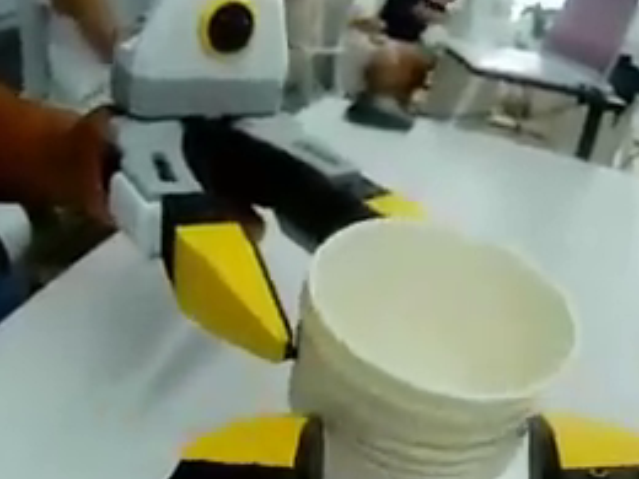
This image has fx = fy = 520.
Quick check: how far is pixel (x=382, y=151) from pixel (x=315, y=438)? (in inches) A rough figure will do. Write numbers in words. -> Twenty-one inches
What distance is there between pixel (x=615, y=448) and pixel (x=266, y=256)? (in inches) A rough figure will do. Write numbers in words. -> Twelve inches
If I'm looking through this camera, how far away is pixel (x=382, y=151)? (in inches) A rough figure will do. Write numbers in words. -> Twenty-five inches
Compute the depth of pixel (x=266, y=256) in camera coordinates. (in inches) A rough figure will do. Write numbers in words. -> Fifteen inches
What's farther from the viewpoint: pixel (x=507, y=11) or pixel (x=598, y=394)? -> Pixel (x=507, y=11)
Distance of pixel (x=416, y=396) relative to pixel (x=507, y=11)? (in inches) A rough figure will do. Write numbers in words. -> Ninety-nine inches
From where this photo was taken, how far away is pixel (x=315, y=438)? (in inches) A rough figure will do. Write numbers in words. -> Four inches
